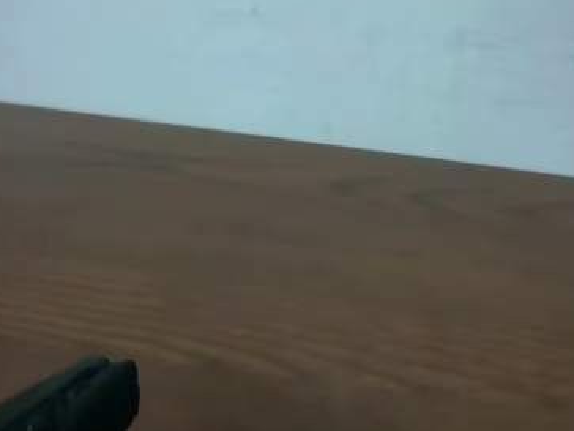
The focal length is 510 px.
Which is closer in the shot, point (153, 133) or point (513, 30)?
point (513, 30)

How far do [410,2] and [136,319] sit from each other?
1.331ft

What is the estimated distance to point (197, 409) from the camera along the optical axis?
1.019 ft

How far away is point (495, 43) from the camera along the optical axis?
1.722 feet

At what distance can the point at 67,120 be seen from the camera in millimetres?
646

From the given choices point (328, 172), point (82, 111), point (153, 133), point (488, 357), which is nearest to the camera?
point (488, 357)

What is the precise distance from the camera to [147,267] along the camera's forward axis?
16.51 inches

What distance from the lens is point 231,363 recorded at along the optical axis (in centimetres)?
33.9

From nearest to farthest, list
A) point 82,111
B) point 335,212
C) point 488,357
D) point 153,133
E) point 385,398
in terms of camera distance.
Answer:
point 385,398 < point 488,357 < point 335,212 < point 153,133 < point 82,111

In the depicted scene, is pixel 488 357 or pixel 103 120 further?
pixel 103 120

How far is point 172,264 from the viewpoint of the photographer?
0.424 m

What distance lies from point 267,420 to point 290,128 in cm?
39.0

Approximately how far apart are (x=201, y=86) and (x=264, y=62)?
8.2 centimetres

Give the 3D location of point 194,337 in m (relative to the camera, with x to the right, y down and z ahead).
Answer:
(-0.060, 0.081, 0.358)

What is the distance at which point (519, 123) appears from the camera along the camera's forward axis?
1.850 feet

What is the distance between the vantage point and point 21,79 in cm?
66.1

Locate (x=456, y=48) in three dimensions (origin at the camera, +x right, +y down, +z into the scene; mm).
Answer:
(185, -184, 536)

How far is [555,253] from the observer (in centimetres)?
44.8

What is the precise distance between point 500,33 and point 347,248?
11.62 inches

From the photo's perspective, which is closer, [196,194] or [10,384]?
[10,384]

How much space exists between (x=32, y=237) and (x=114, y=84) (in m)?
0.258

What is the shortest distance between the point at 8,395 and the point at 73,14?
0.440m

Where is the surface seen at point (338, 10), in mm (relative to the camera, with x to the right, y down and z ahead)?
(55, -220, 543)
